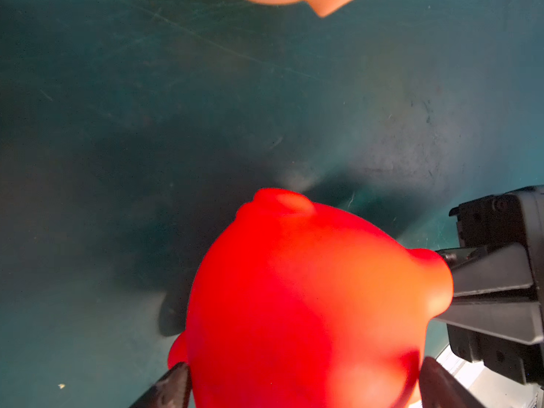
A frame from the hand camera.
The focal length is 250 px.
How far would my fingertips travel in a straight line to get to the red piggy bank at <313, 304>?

Looks like 1.1 inches.

